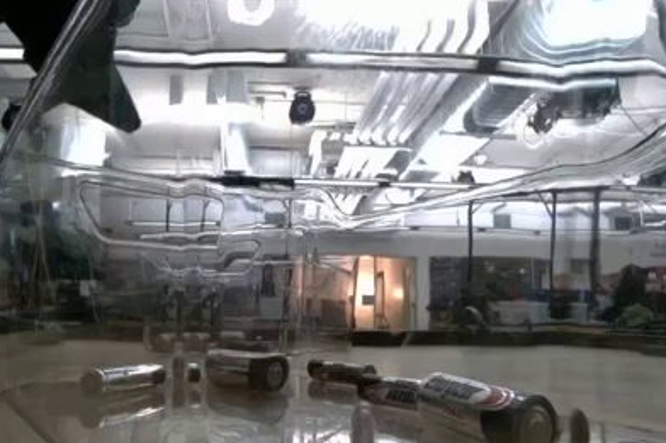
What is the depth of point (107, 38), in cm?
44.2
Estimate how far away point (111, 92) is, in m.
0.458
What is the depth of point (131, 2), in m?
0.483
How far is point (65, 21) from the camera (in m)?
0.381
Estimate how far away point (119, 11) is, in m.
0.489
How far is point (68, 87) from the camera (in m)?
0.462
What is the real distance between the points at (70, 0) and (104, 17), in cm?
12.7
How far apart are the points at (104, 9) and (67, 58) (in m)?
0.084
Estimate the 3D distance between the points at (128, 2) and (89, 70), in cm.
7.9
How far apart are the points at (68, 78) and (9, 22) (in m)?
0.065
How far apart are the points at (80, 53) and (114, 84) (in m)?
0.039
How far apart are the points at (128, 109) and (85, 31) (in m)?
0.067
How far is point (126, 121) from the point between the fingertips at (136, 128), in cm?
1.2
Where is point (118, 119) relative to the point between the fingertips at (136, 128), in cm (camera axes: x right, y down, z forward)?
-1.4, -0.5, -0.9
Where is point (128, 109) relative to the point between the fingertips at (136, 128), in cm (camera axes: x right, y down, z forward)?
-0.5, -1.3, -0.9
